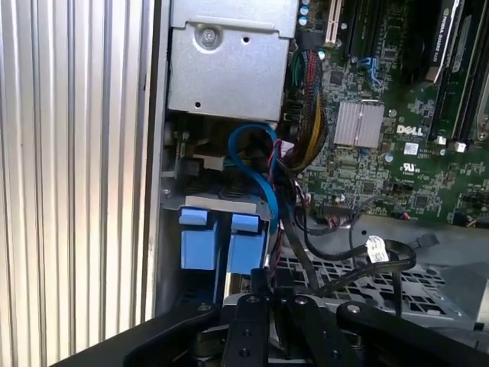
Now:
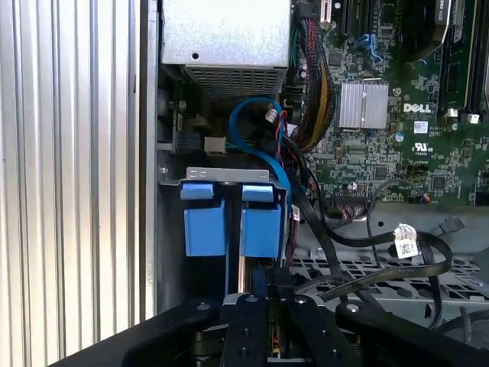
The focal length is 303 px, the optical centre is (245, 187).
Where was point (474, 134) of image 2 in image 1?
[461, 159]
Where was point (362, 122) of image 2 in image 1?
[356, 140]
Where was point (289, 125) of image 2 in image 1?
[285, 144]
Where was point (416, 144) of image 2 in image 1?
[405, 164]
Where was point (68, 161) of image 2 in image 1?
[80, 152]
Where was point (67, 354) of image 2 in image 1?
[76, 319]
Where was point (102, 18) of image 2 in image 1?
[116, 16]
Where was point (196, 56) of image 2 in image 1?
[198, 104]
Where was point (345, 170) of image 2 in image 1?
[336, 183]
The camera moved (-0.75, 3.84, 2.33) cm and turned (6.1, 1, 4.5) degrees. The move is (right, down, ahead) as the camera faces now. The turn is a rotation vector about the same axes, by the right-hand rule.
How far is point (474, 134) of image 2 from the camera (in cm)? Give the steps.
Same point in image 1: (461, 159)
Lens distortion: small
Without the rotation = (461, 159) rotated by (-6.1, -1, -4.5) degrees = (450, 175)
Parallax in y = 175 − 134 = 41 px
Pixels from centre = 175 − 187 = -12 px
Depth = (focal length × move down − pixels from centre × move ahead) / parallax = (303 × 3.84 − (-12) × 2.33) / 41 = (1163.52 − (-27.96)) / 41 = 1191.48 / 41 = 29.1 cm
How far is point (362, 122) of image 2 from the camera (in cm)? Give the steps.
Same point in image 1: (356, 140)
Lens distortion: small
Without the rotation = (356, 140) rotated by (-6.1, -1, -4.5) degrees = (346, 165)
Parallax in y = 165 − 122 = 43 px
Pixels from centre = 165 − 187 = -22 px
Depth = (focal length × move down − pixels from centre × move ahead) / parallax = (303 × 3.84 − (-22) × 2.33) / 43 = (1163.52 − (-51.26)) / 43 = 1214.78 / 43 = 28.3 cm
